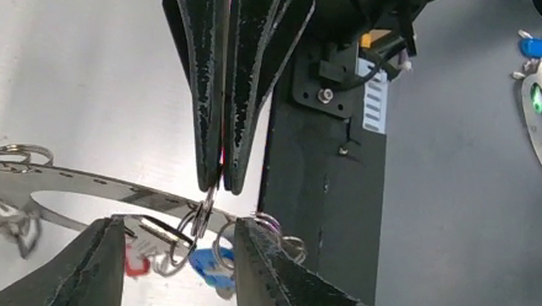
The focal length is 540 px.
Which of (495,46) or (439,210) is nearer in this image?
(439,210)

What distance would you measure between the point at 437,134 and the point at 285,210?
0.211 metres

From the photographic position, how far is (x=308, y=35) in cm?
52.1

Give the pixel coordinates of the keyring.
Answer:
(85, 183)

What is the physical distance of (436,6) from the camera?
0.635 metres

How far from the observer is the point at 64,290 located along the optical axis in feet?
0.284

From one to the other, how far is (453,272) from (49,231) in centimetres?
40.1

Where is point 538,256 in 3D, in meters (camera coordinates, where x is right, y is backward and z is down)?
(0.292, -0.642, 0.115)

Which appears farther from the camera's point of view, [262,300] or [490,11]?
[490,11]

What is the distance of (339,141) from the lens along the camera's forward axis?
0.523 metres

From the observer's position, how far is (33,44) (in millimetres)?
388

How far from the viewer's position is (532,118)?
2.231 ft

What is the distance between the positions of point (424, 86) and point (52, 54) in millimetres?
386

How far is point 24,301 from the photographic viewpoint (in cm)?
8.0

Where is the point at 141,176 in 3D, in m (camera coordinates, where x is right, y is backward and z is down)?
(-0.103, -0.413, 0.018)

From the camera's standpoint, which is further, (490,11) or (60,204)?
(490,11)

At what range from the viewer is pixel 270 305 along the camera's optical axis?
8.8 cm

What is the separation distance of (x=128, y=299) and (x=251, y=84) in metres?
0.297
